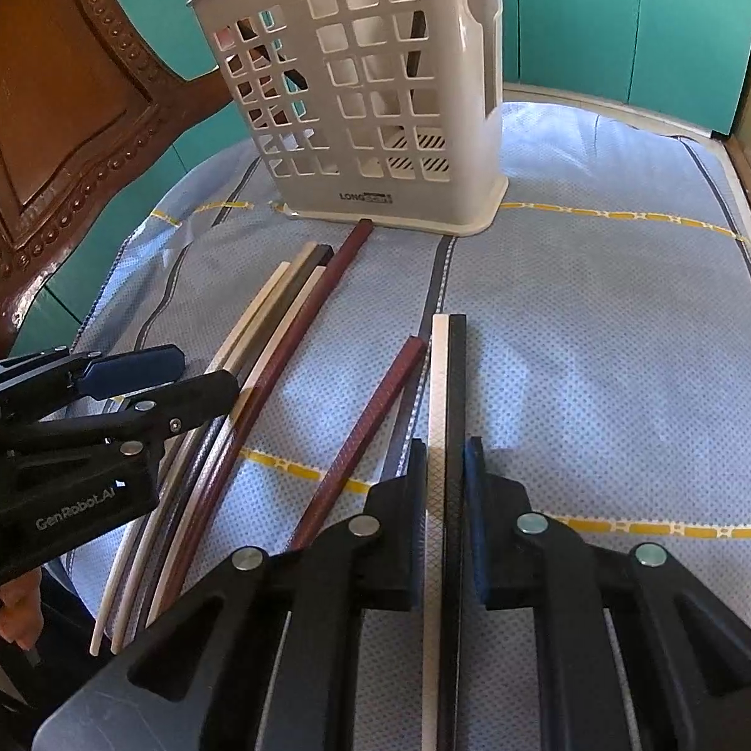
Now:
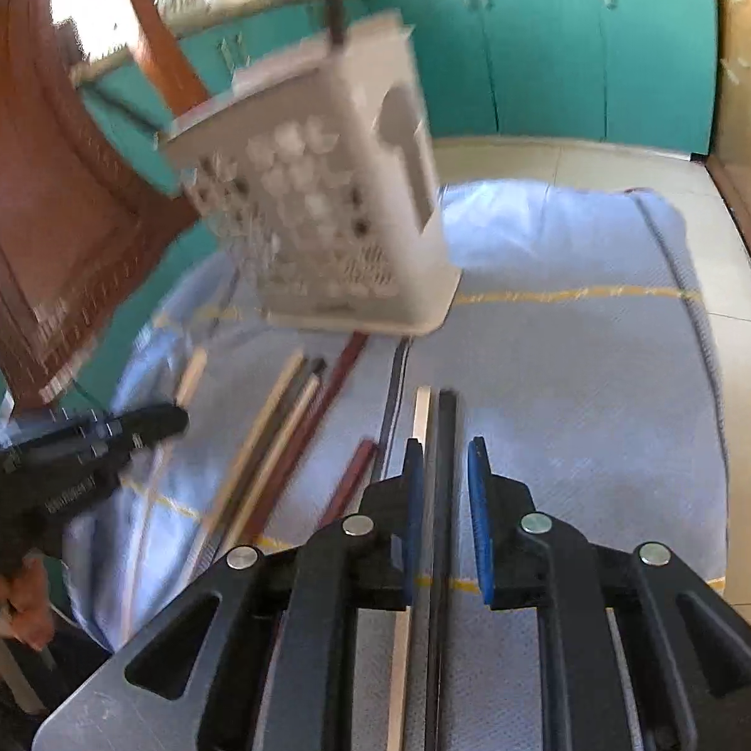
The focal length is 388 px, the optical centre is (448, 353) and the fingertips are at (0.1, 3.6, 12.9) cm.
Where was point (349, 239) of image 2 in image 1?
[405, 114]
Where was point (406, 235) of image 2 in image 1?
[471, 119]
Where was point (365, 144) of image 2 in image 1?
[453, 3]
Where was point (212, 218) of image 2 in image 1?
[241, 89]
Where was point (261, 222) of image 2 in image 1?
[303, 93]
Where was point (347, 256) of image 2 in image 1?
[398, 135]
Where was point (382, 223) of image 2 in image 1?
[449, 99]
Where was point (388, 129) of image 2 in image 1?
[473, 3]
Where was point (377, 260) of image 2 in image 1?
[433, 142]
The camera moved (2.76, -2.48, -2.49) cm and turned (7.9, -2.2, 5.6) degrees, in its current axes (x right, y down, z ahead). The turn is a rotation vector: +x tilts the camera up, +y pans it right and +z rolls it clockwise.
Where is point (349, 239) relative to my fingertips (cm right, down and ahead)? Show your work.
Same point in image 1: (405, 114)
Lens distortion: significant, but it mostly cancels in the depth
Corrected for the turn = (405, 114) rotated by (-7.9, 2.2, -5.6) degrees = (404, 187)
Shift in x = 404 - 349 = 55 px
Pixels from centre = 404 - 448 = -44 px
Depth = (focal length · move right - pixels from centre · move ahead) / shift = (388 · 2.76 - (-44) · (-2.49)) / 55 = (1070.88 - 109.56) / 55 = 961.32 / 55 = 17.5 cm
Right of the camera ≈ -4.7 cm
Down from the camera ≈ -5.4 cm
Offset = (right, down, depth) - fingertips = (-4.7, -5.4, 17.5) - (0.1, 3.6, 12.9) = (-4.8, -9.0, 4.6) cm
Between the fingers? no
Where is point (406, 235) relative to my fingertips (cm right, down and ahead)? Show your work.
Same point in image 1: (471, 119)
Lens distortion: significant, but it mostly cancels in the depth
Corrected for the turn = (471, 119) rotated by (-7.9, 2.2, -5.6) degrees = (465, 185)
Shift in x = 465 - 406 = 59 px
Pixels from centre = 465 - 448 = 17 px
Depth = (focal length · move right - pixels from centre · move ahead) / shift = (388 · 2.76 - 17 · (-2.49)) / 59 = (1070.88 - (-42.33)) / 59 = 1113.21 / 59 = 18.9 cm
Right of the camera ≈ -2.1 cm
Down from the camera ≈ -5.9 cm
Offset = (right, down, depth) - fingertips = (-2.1, -5.9, 18.9) - (0.1, 3.6, 12.9) = (-2.2, -9.5, 6.0) cm
Between the fingers? no
